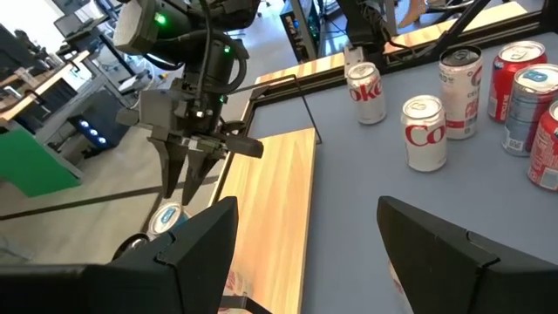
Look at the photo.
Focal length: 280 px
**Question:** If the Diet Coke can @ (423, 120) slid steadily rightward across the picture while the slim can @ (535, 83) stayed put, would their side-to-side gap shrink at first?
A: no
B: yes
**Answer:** B

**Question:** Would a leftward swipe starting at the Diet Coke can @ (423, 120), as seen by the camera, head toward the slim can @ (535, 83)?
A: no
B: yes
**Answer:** A

